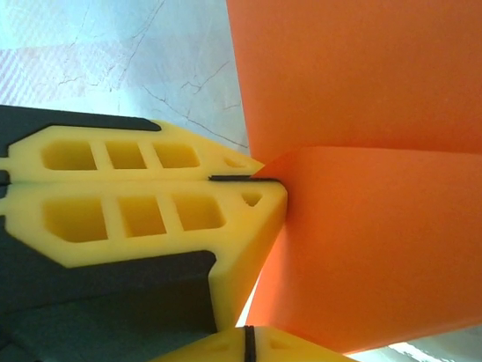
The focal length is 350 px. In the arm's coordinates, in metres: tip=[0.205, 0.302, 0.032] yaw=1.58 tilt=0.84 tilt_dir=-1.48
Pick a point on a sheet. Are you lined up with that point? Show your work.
Sheet: at (390, 238)
Where the gripper would land if lowered vertically: (287, 315)
Gap right in the picture ~ 0.022 m
Gap up in the picture ~ 0.036 m
Picture right, in the arm's axes = (cos(yaw), sin(yaw)) = (cos(1.58), sin(1.58)) = (-0.009, 1.000)
Picture up, in the arm's axes = (-sin(yaw), cos(yaw)) = (-1.000, -0.009)
Move = gap right * picture right + gap up * picture up = 0.022 * (-0.009, 1.000) + 0.036 * (-1.000, -0.009) = (-0.036, 0.022) m
Goal = tip + move = (0.205, 0.302) + (-0.036, 0.022) = (0.169, 0.324) m
Length of the move = sqrt((-0.036)**2 + 0.022**2) = 0.042 m
Lined up (within 0.02 m)? 0.042 >= 0.02, so no
